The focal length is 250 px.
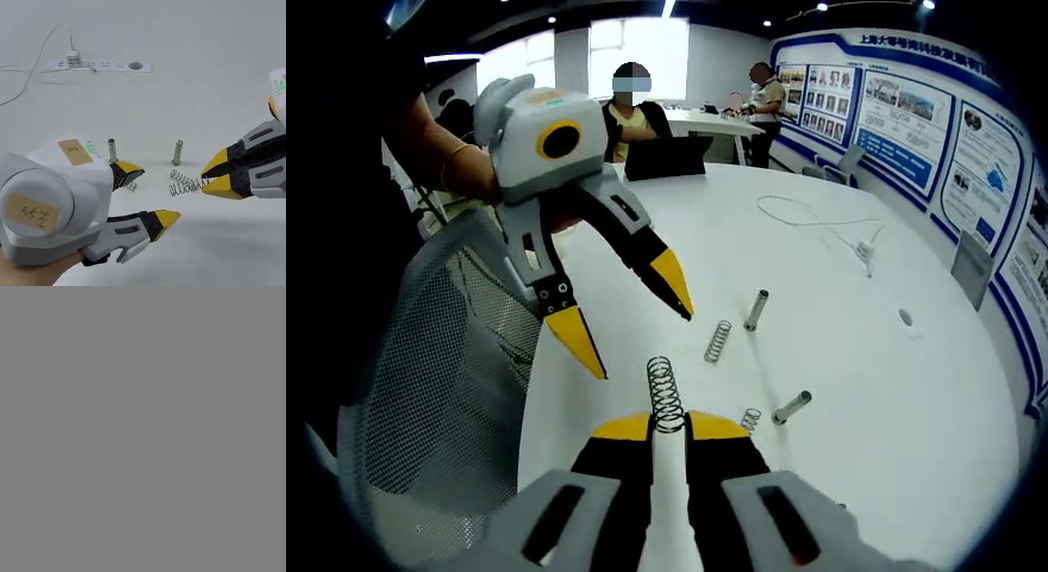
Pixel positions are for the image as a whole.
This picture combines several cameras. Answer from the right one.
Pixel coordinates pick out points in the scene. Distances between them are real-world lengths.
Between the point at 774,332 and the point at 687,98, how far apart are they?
4929 mm

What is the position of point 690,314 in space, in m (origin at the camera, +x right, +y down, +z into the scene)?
(0.013, 0.014, 0.171)

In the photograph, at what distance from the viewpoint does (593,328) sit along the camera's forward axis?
0.939 feet

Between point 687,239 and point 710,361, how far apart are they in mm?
231

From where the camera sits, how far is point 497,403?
256 mm

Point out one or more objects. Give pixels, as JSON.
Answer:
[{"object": "mesh chair", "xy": [466, 346]}]

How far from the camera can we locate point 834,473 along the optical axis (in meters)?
0.17

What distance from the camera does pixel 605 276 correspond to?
351mm

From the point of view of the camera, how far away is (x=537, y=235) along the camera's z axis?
0.14m

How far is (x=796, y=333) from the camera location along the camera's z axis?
290 millimetres

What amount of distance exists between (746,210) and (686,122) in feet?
6.06

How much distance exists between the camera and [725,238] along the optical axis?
1.423 feet

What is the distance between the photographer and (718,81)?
10.843 feet

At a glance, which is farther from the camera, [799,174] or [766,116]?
[799,174]

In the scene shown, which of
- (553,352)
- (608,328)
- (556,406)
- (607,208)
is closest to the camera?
(607,208)

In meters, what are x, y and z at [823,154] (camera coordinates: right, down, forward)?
(1.996, -1.833, 2.471)

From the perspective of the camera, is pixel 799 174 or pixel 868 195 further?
pixel 799 174

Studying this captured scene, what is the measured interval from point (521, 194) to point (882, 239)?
2.651 ft
